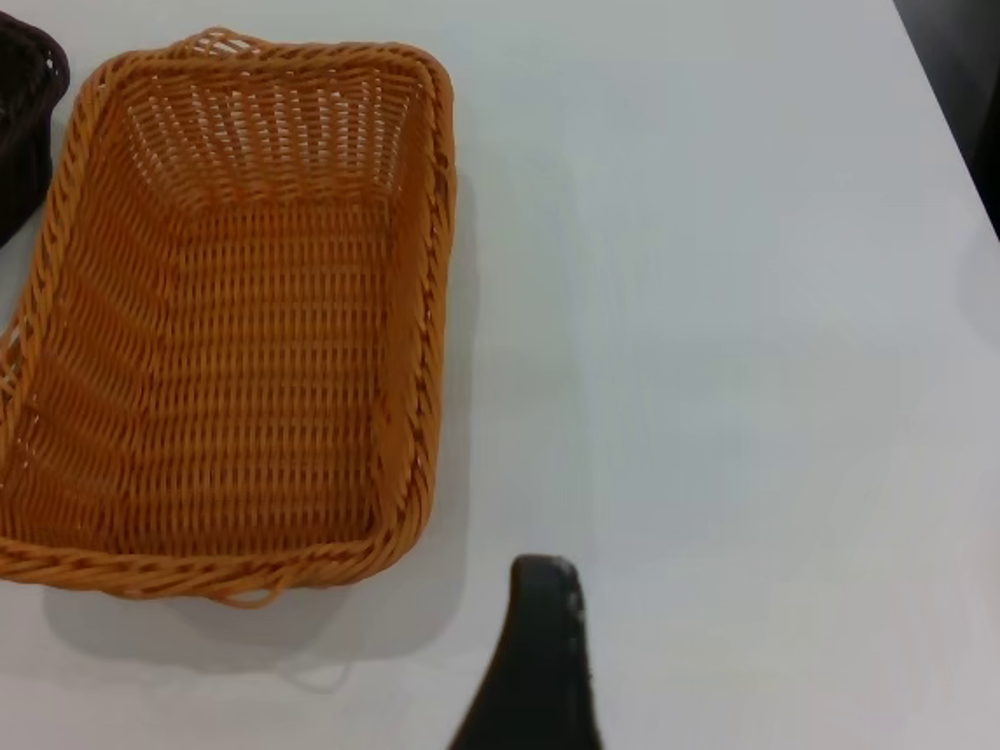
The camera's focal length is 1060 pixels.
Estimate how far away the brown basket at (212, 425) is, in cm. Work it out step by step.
Real span ≈ 19.9 cm
Edges: (21, 301), (443, 336)
Span in the image = sqrt((443 - 21)^2 + (336 - 301)^2) = 423 px
Depth = focal length * real span / span in the image = 1060 * 19.9 / 423 = 49.9 cm
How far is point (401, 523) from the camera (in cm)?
41.1
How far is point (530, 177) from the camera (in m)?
0.612
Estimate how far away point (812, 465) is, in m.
0.502
